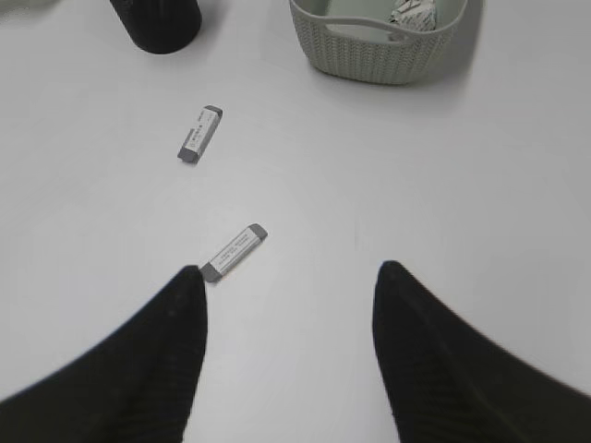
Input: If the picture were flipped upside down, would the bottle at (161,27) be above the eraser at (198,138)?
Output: no
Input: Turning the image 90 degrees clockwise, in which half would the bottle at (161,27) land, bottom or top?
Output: top
